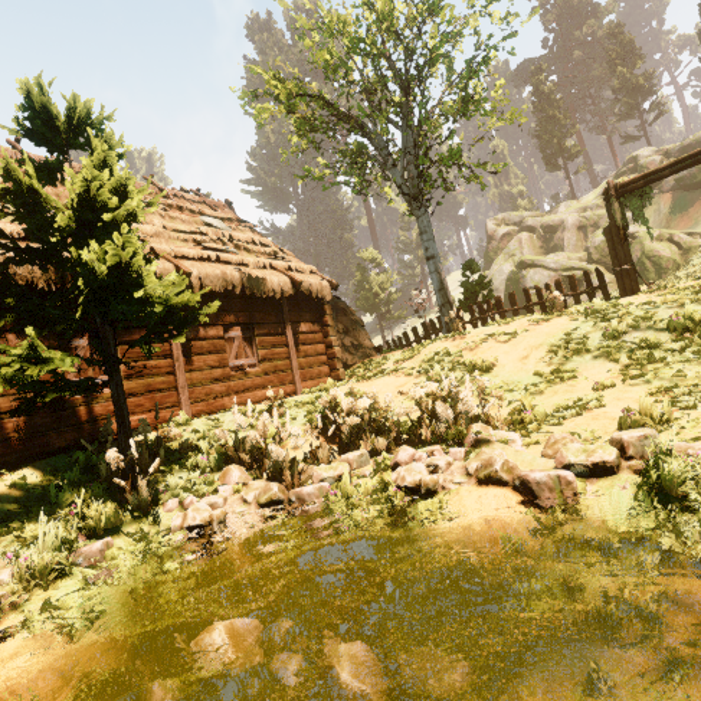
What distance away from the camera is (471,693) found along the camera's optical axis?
3.03 metres

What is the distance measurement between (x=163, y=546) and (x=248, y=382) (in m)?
6.81

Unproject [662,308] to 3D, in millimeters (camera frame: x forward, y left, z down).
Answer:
(10394, -7056, -968)

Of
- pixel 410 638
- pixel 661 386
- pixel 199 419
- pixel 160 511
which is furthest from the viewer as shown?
pixel 199 419

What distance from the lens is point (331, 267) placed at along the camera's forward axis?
7805 centimetres

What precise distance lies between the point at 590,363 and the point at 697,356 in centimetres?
185

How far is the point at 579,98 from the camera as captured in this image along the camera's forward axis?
6389 cm

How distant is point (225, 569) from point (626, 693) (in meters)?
3.93

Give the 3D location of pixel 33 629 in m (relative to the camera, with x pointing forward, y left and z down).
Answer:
(4.14, 2.76, 2.42)

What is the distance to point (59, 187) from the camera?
37.3ft

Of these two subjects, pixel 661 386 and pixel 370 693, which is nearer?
pixel 370 693

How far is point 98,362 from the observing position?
279 inches

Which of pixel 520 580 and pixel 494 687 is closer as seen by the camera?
pixel 494 687

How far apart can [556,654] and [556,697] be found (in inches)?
15.0

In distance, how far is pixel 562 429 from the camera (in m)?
7.29

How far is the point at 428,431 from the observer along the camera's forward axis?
8147 millimetres

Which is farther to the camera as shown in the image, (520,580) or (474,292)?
(474,292)

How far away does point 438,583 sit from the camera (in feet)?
14.0

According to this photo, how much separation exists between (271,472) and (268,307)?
7262mm

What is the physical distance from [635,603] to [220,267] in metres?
11.1

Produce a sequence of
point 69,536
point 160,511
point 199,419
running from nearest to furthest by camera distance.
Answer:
1. point 69,536
2. point 160,511
3. point 199,419

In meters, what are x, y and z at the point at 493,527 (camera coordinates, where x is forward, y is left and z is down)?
(4.64, -1.40, 1.73)

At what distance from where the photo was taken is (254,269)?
518 inches
